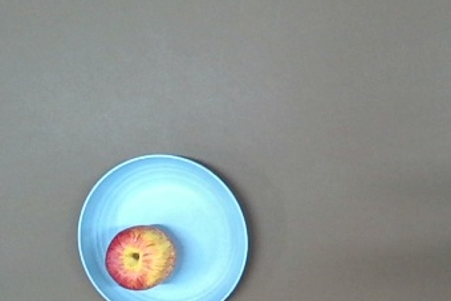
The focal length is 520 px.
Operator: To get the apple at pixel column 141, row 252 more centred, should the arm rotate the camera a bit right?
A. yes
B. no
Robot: B
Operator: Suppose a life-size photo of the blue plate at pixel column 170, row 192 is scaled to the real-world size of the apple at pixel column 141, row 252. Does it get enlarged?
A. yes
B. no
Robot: B
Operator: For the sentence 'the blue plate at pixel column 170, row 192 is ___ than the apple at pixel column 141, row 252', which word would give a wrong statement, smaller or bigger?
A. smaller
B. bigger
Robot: A
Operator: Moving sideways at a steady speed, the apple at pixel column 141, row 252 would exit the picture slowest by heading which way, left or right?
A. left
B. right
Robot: B
